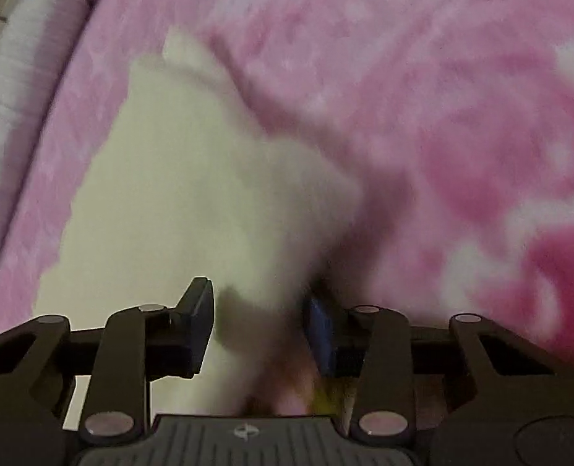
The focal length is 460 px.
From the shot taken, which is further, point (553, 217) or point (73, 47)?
point (73, 47)

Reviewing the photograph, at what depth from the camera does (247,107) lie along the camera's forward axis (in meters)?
0.22

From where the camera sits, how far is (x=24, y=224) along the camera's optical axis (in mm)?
703

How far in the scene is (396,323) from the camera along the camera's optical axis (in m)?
0.10

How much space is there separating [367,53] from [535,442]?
162 millimetres

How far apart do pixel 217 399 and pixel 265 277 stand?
0.151 ft

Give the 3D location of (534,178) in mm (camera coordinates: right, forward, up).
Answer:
(68, 112, 13)

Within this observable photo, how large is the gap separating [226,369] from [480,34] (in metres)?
0.14

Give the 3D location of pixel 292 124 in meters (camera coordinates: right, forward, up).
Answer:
(0.003, 0.202, 0.048)

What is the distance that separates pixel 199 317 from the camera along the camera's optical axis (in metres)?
0.11

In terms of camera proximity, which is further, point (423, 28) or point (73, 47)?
point (73, 47)

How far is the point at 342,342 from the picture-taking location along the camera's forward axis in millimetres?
100

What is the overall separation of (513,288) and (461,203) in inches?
1.21

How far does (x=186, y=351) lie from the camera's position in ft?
0.32

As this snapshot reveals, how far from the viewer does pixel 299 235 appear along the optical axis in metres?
0.15

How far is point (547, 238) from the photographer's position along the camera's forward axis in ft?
0.35

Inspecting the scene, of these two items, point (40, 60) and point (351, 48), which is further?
point (40, 60)
